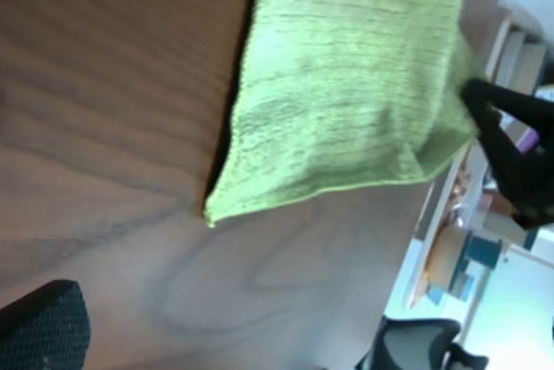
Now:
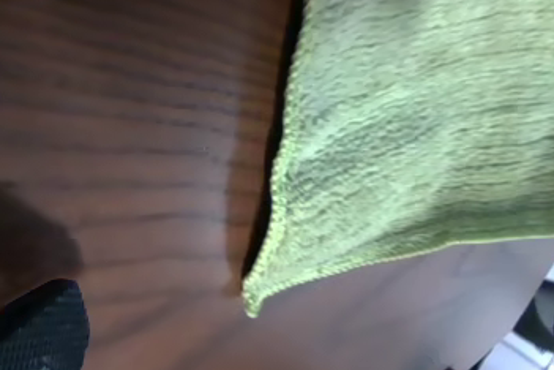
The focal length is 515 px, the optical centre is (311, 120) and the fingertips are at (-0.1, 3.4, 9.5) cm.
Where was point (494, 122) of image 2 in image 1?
[338, 113]
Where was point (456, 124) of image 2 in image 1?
[316, 112]
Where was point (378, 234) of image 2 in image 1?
[276, 185]
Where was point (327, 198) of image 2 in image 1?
[258, 138]
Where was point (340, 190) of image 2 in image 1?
[264, 135]
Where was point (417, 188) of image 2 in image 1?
[297, 154]
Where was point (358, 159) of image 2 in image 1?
[271, 119]
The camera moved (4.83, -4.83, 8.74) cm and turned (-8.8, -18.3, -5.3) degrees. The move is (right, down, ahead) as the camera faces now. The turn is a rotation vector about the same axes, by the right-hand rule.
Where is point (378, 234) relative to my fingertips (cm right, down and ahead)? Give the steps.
In image 1: (276, 185)
Lens distortion: small
Without the rotation = (276, 185) rotated by (8.8, 18.3, 5.3) degrees = (441, 110)
Shift in y = 110 − 234 = -124 px
Pixels from centre = 110 − 120 = -10 px
Depth = (focal length × move down − pixels from centre × move ahead) / shift = (515 × (-4.83) − (-10) × 8.74) / (-124) = (-2487.45 − (-87.4)) / (-124) = -2400.05 / (-124) = 19.4 cm
Right of the camera = (x − centre x) × depth / focal length = (378 − 311) × 19.4 / 515 = 2.5 cm
Down from the camera = (y − centre y) × depth / focal length = (234 − 120) × 19.4 / 515 = 4.3 cm
Offset = (right, down, depth) − fingertips = (2.5, 4.3, 19.4) − (-0.1, 3.4, 9.5) = (2.6, 0.9, 9.9) cm
Would the fingertips close on that exact spot? no
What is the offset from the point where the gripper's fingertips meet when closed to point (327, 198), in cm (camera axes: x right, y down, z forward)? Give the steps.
In image 1: (258, 138)
Lens distortion: small
Without the rotation = (258, 138) rotated by (8.8, 18.3, 5.3) degrees = (427, 60)
Shift in y = 60 − 198 = -138 px
Pixels from centre = 60 − 120 = -60 px
Depth = (focal length × move down − pixels from centre × move ahead) / shift = (515 × (-4.83) − (-60) × 8.74) / (-138) = (-2487.45 − (-524.4)) / (-138) = -1963.05 / (-138) = 14.2 cm
Right of the camera = (x − centre x) × depth / focal length = (327 − 311) × 14.2 / 515 = 0.4 cm
Down from the camera = (y − centre y) × depth / focal length = (198 − 120) × 14.2 / 515 = 2.2 cm
Offset = (right, down, depth) − fingertips = (0.4, 2.2, 14.2) − (-0.1, 3.4, 9.5) = (0.5, -1.2, 4.7) cm
Would the fingertips close on that exact spot? no
